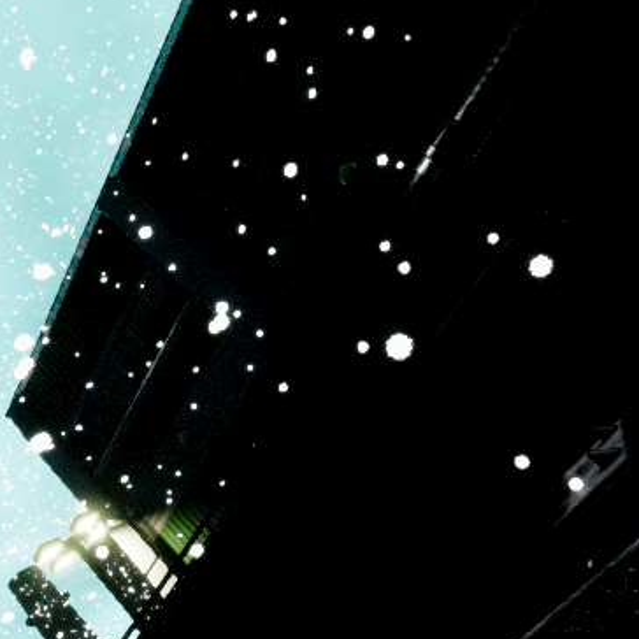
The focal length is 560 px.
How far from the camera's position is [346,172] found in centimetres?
1300

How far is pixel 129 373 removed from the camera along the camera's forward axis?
53.9 feet

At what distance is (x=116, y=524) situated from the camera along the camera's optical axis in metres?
16.3

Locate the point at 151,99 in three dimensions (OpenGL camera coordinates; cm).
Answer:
(-451, 568, -1576)

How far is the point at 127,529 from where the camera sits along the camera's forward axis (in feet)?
52.8

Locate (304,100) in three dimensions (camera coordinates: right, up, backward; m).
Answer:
(-0.41, 4.85, -13.78)

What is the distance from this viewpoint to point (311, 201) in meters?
13.7

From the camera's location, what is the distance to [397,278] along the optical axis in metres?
12.7

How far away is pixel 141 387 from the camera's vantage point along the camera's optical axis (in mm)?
16028

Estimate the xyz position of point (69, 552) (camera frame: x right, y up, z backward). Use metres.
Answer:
(-7.85, -7.24, -16.24)

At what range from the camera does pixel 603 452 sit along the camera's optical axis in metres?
6.81

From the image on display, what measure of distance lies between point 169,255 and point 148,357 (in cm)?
303

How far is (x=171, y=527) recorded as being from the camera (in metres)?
15.6
